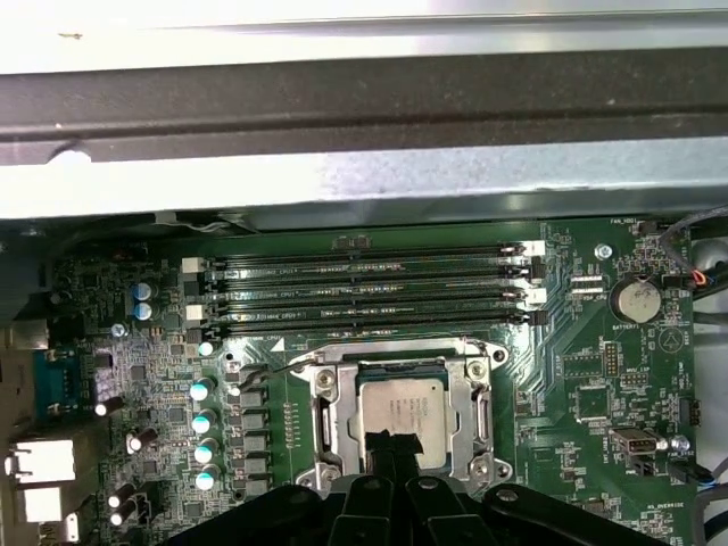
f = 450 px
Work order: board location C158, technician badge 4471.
Question: Checking: how far is the spot at pixel x=324, y=420 from my camera right now? (Unit: cm) Answer in JSON.
Answer: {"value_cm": 20.8}

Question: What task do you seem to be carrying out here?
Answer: Working on a computer's processor

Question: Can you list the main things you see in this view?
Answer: A circuit board with a processor in its socket, memory slots, a coin battery, capacitors, cables, a metal case edge and a black gripper.

Question: How far is the spot at pixel x=701, y=312 from where the picture was taken? (Unit: cm) Answer in JSON.
Answer: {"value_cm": 22.8}

Question: What distance separates the spot at pixel x=163, y=345 from the camera? (Unit: cm) Answer in JSON.
Answer: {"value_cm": 20.9}

Question: Not the pixel distance, the real one: how far is the spot at pixel x=324, y=420 from the spot at pixel x=701, y=312? (Unit: cm) Answer in JSON.
Answer: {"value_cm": 19.8}

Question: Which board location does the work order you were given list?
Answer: Location C158

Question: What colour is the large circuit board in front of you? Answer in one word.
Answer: Green

